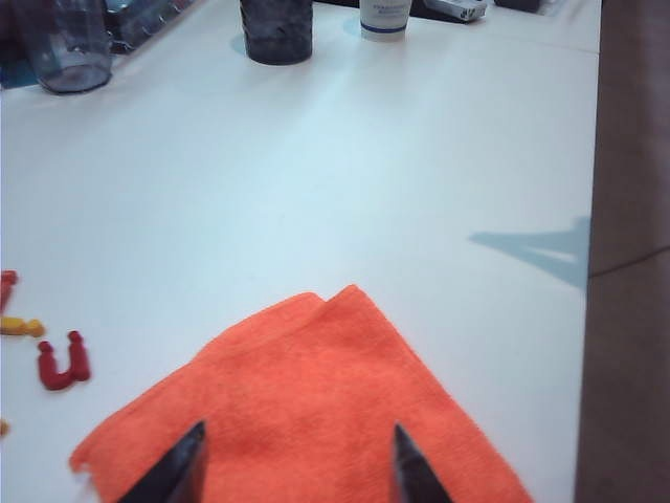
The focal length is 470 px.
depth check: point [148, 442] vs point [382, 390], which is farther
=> Point [382, 390].
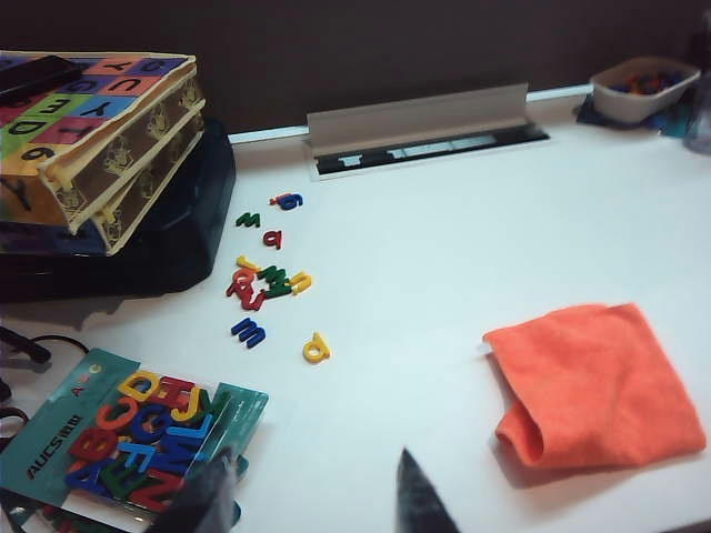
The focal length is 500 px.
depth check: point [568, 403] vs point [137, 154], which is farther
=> Point [137, 154].
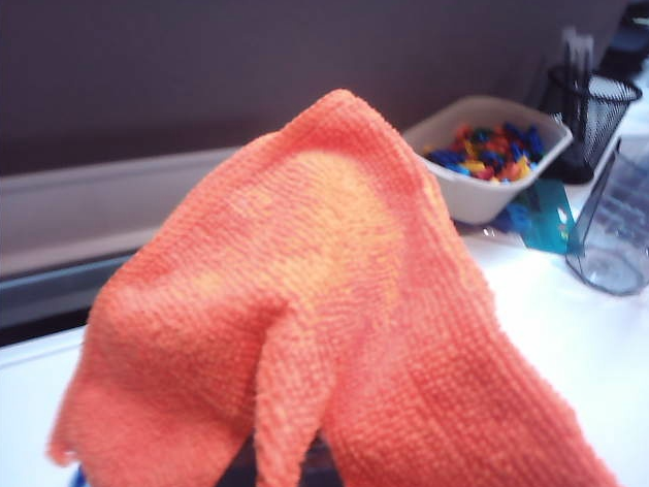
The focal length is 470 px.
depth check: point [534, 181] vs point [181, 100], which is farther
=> Point [534, 181].
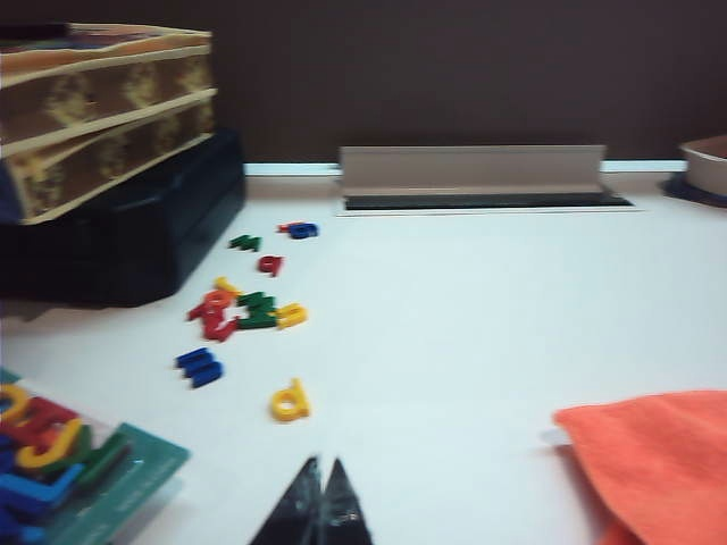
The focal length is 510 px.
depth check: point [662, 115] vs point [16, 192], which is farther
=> Point [662, 115].
